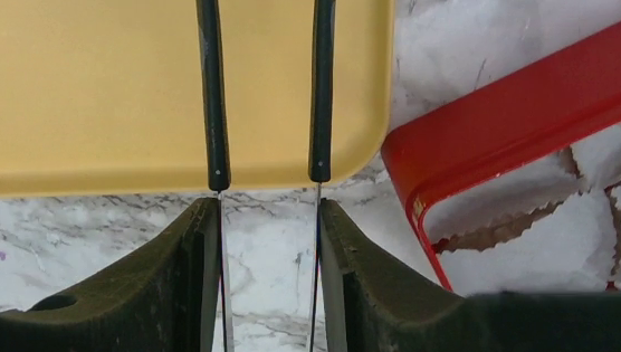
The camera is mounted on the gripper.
How far into the scene is the spot at pixel column 171, row 281, counting from the camera?
Answer:
8.6 cm.
Along the optical axis, what's the offset from the spot at pixel column 608, row 66 to the spot at pixel column 136, row 132?
Answer:
3.2 cm.
Estimate the distance from the camera to the spot at pixel column 255, row 321.
Answer:
28.8 cm.
How far does the spot at pixel column 409, row 113 lie from the point of view of this shot?
Answer:
23.4 cm.
distance camera the spot at pixel column 57, row 16
Answer:
20.1 cm.
How far would I have to move to get from the spot at pixel column 136, row 132 to the spot at pixel column 171, row 281 in a straight line?
Answer:
15.8 cm.
Guess how far the spot at pixel column 105, row 135 is from the lens.
Answer:
22.7 cm.
